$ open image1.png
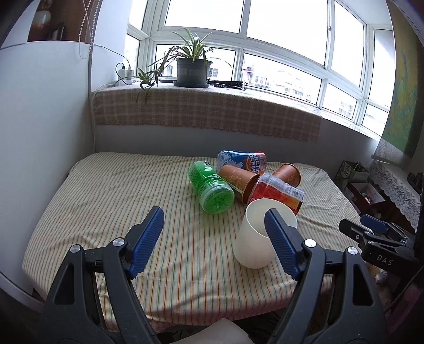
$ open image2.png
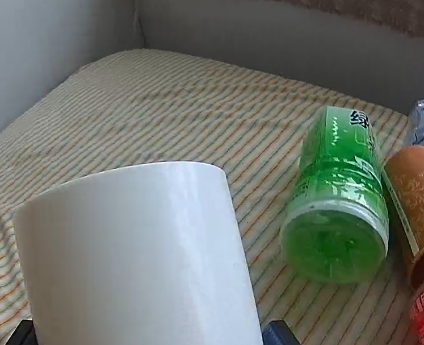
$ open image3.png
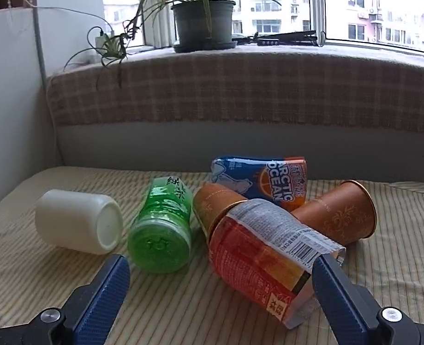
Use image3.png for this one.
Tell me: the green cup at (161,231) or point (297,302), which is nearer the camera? point (297,302)
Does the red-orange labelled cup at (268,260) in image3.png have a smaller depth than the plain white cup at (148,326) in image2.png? no
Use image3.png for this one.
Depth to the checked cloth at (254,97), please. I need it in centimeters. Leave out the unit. 50.2
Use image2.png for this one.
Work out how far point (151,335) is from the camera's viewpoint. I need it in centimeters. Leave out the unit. 7.4
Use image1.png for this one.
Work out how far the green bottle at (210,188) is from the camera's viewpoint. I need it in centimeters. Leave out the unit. 28.5
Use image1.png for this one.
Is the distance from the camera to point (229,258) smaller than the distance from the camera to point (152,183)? yes
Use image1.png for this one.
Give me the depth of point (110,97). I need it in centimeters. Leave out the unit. 45.2
